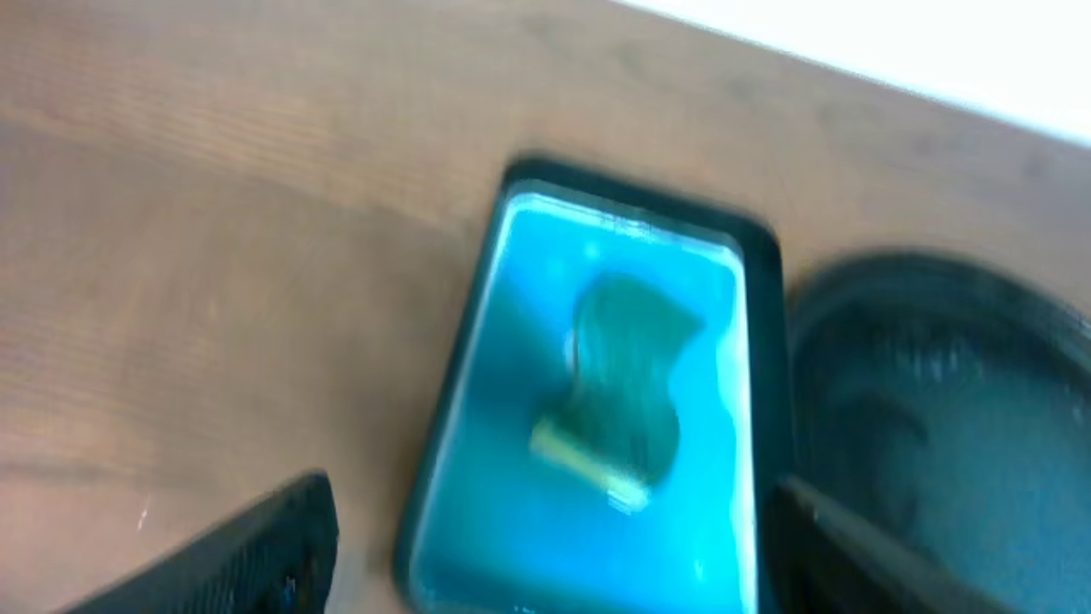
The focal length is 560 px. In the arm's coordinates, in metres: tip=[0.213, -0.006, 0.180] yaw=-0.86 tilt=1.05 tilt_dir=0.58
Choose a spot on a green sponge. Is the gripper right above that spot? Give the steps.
Green sponge: pixel (607, 434)
Where the gripper would land: (449, 601)
Offset right in the image: about 0.068 m
Offset up in the image: about 0.075 m
Image right, in the arm's axes = (cos(yaw), sin(yaw)) = (cos(-0.86), sin(-0.86)) = (0.652, -0.758)
Image up, in the arm's axes = (-sin(yaw), cos(yaw)) = (0.758, 0.652)
Move = offset right * image right + offset up * image up = 0.068 * (0.652, -0.758) + 0.075 * (0.758, 0.652) = (0.101, -0.003) m
Goal = tip + move = (0.213, -0.006) + (0.101, -0.003) = (0.314, -0.009) m
Length of the move = sqrt(0.101^2 + (-0.003)^2) = 0.101 m
Lined up (within 0.02 m)? 0.101 >= 0.02, so no
